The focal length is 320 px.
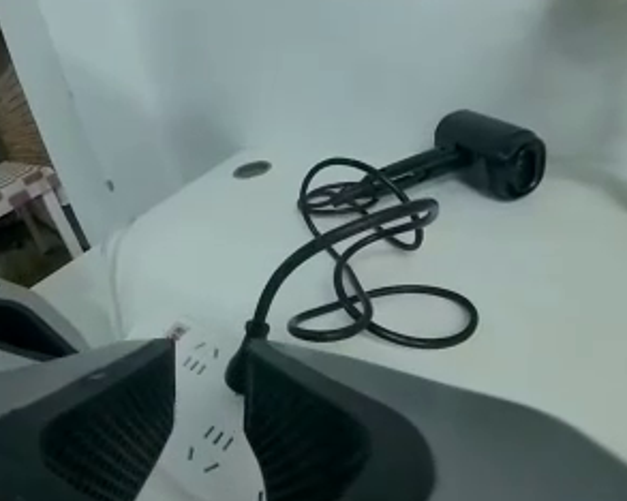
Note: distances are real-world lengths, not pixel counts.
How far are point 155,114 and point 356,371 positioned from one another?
0.811m

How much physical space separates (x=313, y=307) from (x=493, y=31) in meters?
0.388

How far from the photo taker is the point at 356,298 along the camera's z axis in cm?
26.8

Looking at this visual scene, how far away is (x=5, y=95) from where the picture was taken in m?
1.341

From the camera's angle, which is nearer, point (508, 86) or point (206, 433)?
point (206, 433)

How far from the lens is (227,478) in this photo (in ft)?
0.487

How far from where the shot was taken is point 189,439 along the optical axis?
0.542 ft

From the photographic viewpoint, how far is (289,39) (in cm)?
45.3

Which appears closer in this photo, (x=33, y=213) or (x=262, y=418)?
(x=262, y=418)

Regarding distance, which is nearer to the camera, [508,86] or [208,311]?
[208,311]

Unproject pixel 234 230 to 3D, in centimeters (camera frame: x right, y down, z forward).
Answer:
(-9.5, -2.3, 39.0)

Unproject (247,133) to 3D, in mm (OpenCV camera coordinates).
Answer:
(-126, -232, 610)

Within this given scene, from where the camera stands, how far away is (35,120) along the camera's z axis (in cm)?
73.3

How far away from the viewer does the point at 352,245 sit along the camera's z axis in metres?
0.315

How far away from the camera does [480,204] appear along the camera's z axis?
13.95 inches

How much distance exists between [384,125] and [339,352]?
36.5 centimetres

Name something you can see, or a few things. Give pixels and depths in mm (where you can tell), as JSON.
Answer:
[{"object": "strip", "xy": [210, 450], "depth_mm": 159}, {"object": "plug", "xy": [238, 365]}]

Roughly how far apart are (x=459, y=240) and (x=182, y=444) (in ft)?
0.918
